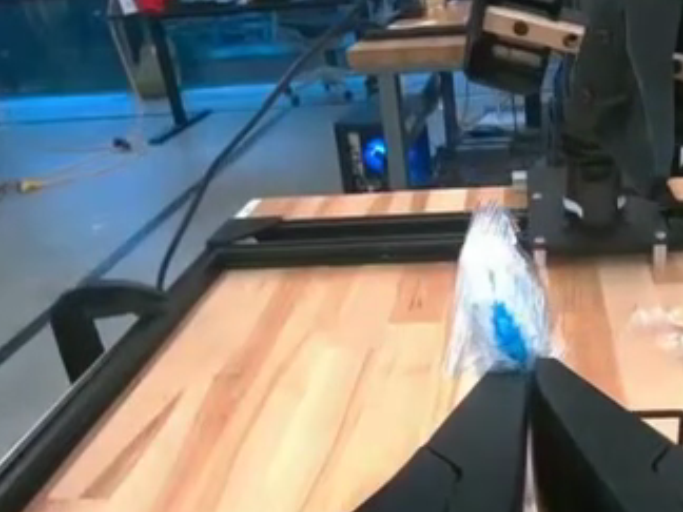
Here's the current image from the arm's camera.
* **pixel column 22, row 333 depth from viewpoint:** 260.6 centimetres.
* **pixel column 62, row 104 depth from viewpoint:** 503.7 centimetres.
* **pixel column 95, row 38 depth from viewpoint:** 480.5 centimetres.
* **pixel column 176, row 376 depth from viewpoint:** 54.6 centimetres.
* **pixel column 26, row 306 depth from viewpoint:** 281.5 centimetres.
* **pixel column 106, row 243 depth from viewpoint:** 327.7 centimetres.
